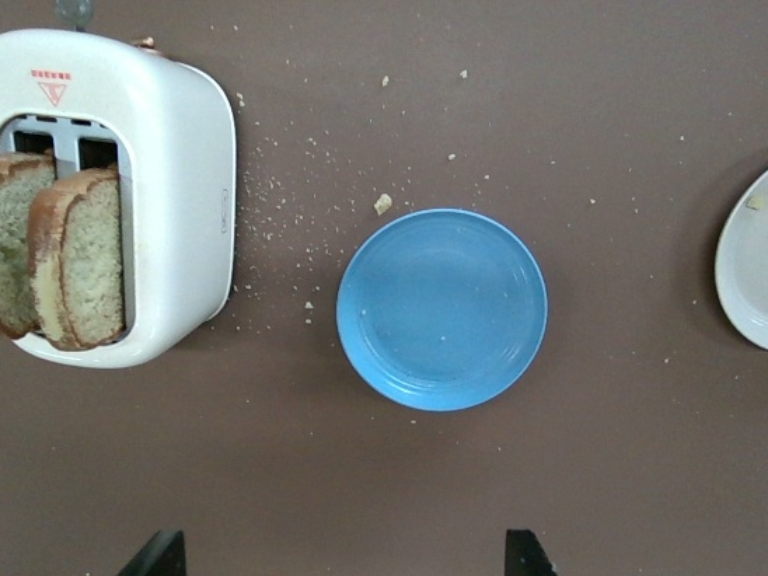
Aiming the end effector at the toast slices requires, in the camera image, a move up.
In the photo, the toast slices is found to the left of the gripper.
Projected onto the approach axis, the distance from the fingertips to the toast slices comes to 137 millimeters.
